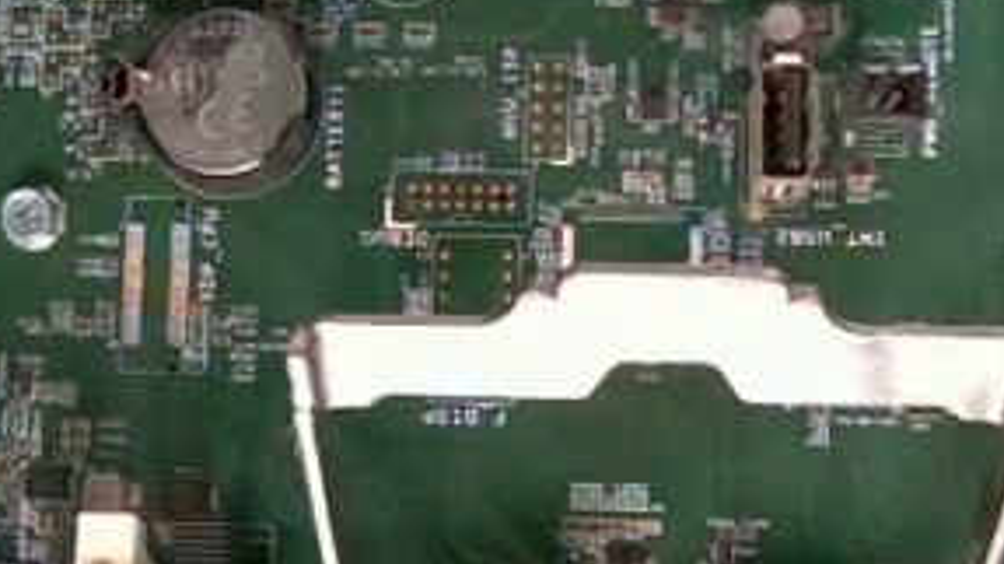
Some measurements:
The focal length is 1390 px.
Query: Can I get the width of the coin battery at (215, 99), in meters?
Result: That'd be about 0.021 meters.
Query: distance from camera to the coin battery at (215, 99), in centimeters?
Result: Maybe 16.3 centimeters.
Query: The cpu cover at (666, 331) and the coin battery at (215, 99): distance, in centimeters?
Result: 8.0 centimeters or so.
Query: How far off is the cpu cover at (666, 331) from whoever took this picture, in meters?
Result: That's 0.107 meters.
